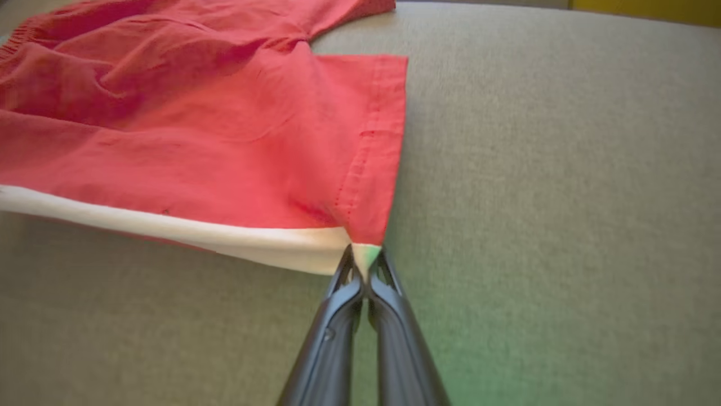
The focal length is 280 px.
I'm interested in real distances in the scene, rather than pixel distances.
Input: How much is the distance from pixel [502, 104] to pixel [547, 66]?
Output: about 56 mm
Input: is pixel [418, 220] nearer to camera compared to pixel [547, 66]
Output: yes
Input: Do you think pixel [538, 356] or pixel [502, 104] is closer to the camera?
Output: pixel [538, 356]
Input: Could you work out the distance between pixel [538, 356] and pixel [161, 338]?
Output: about 192 mm
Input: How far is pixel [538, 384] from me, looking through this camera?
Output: about 118 mm
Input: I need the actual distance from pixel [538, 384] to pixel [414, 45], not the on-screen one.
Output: about 254 mm
